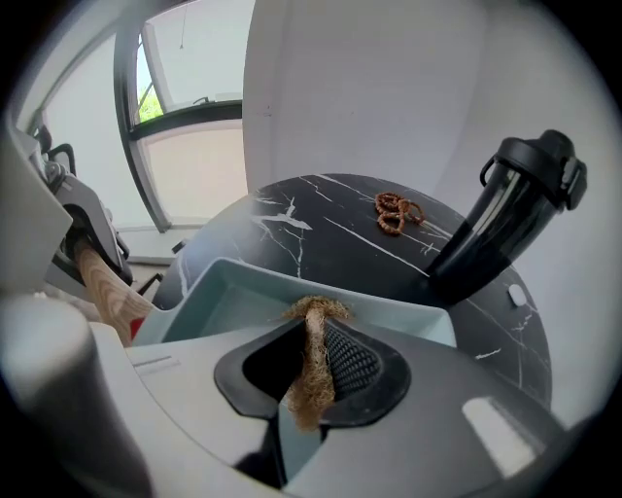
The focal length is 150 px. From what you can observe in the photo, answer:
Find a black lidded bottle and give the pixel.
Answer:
[504, 219]

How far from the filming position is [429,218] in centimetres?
30.4

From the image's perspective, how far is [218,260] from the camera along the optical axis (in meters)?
0.105

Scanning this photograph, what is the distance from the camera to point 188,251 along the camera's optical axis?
15.2 centimetres

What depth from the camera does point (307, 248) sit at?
180 mm

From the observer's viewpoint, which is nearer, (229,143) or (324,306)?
(324,306)

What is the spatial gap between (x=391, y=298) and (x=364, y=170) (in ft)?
2.226

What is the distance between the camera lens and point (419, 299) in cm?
14.4

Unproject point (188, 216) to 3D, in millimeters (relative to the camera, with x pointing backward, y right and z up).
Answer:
(-1031, -1062, 252)

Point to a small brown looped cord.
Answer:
(395, 214)

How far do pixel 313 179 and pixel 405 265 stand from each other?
0.287 m

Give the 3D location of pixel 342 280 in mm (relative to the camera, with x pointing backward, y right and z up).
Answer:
(-153, 33, -37)

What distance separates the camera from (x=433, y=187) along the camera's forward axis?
0.729 metres

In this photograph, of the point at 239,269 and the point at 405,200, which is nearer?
the point at 239,269

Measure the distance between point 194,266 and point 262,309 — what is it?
0.099 metres

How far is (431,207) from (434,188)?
601 millimetres

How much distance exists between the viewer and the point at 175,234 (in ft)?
3.266

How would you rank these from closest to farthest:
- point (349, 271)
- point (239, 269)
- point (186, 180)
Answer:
point (239, 269)
point (349, 271)
point (186, 180)

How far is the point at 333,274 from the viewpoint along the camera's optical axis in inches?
6.18
